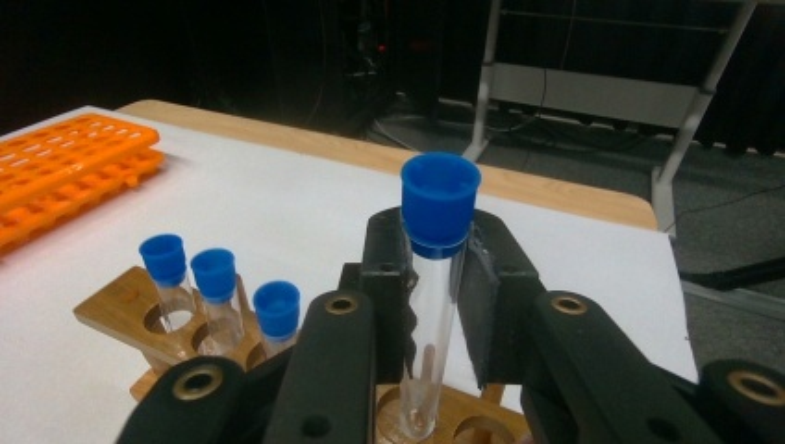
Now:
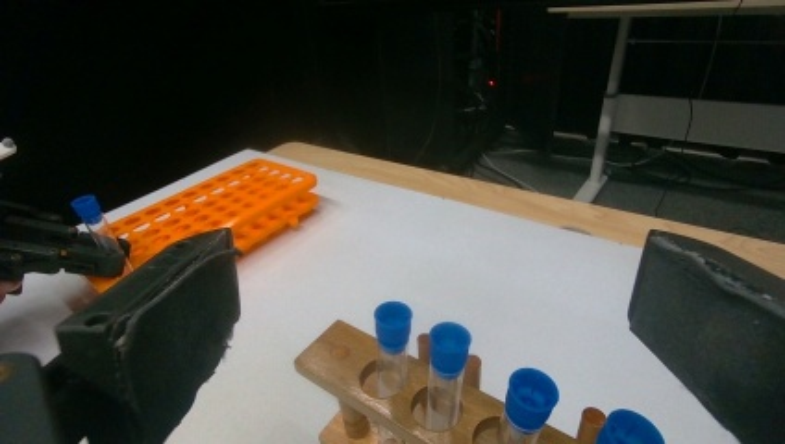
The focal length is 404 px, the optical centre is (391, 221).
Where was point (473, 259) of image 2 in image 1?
[321, 210]
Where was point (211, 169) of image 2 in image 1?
[38, 127]
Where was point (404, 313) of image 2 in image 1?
[174, 243]
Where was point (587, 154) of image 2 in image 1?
[471, 120]
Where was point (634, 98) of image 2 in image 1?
[507, 67]
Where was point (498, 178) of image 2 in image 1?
[390, 144]
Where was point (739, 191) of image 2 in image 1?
[592, 153]
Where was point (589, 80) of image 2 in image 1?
[471, 49]
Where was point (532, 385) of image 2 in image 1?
[283, 297]
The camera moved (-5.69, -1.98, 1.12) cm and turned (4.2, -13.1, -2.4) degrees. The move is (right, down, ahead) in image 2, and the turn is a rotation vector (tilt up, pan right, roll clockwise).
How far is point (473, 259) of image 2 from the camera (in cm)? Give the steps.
In image 1: (321, 210)
Lens distortion: small
With the camera's turn undone = (321, 210) rotated by (-4.2, 13.1, 2.4) degrees = (414, 239)
Shift in x = 414 - 473 = -59 px
Pixels from centre = 414 - 391 = 23 px
Depth = (focal length · move right - pixels from centre · move ahead) / shift = (404 · (-5.69) - 23 · 1.12) / (-59) = (-2298.76 - 25.76) / (-59) = -2324.52 / (-59) = 39.4 cm
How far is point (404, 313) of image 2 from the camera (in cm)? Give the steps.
In image 1: (174, 243)
Lens distortion: small
With the camera's turn undone = (174, 243) rotated by (-4.2, 13.1, 2.4) degrees = (280, 263)
Shift in x = 280 - 404 = -124 px
Pixels from centre = 280 - 391 = -111 px
Depth = (focal length · move right - pixels from centre · move ahead) / shift = (404 · (-5.69) - (-111) · 1.12) / (-124) = (-2298.76 - (-124.32)) / (-124) = -2174.44 / (-124) = 17.5 cm
